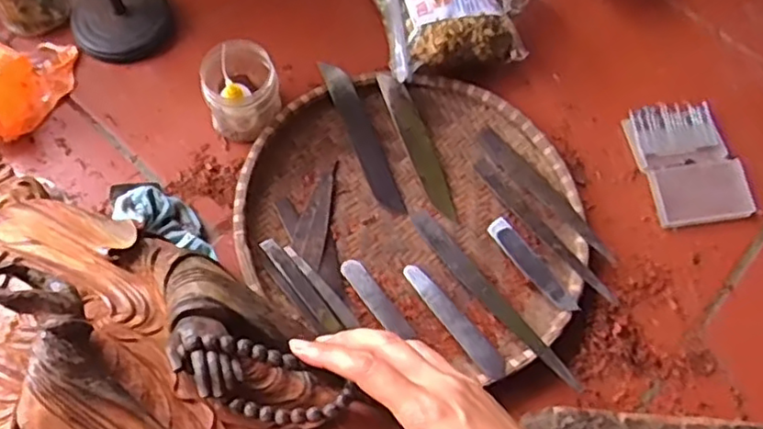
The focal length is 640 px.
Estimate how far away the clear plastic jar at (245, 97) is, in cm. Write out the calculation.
Opposite edges: (240, 39), (240, 143)
Physical size ~ 10.6 cm
Size in the image = 143 - 39 = 104 px
Distance = focal length * physical size / size in the image = 640 * 10.6 / 104 = 65.2 cm
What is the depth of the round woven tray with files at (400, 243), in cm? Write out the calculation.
Opposite edges: (234, 246), (604, 246)
Physical size ~ 37.0 cm
Size in the image = 604 - 234 = 370 px
Distance = focal length * physical size / size in the image = 640 * 37.0 / 370 = 64.0 cm
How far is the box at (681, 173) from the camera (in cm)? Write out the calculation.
Opposite edges: (663, 104), (711, 223)
Physical size ~ 13.5 cm
Size in the image = sqrt((711 - 663)**2 + (223 - 104)**2) = 128 px
Distance = focal length * physical size / size in the image = 640 * 13.5 / 128 = 67.5 cm
